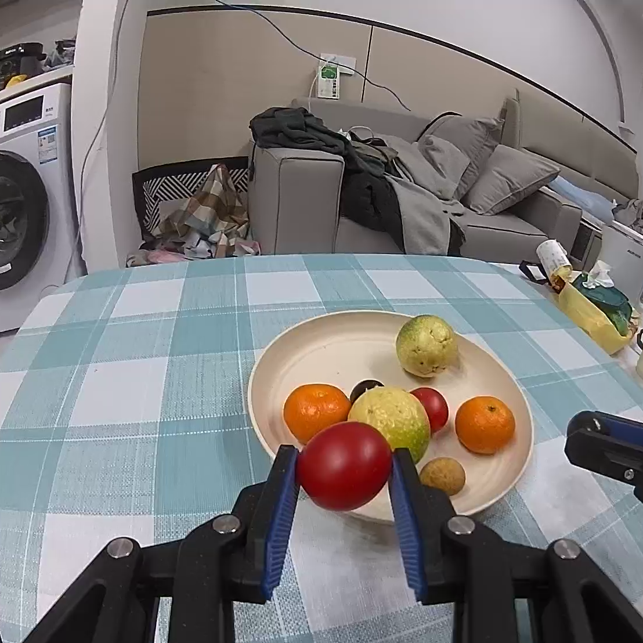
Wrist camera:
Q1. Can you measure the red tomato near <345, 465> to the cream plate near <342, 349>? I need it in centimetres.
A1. About 22.5 centimetres.

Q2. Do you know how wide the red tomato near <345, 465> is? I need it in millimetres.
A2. About 33 millimetres.

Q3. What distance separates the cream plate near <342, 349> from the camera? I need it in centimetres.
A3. About 33.7 centimetres.

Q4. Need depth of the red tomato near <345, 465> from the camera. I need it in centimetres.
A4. About 11.6 centimetres.

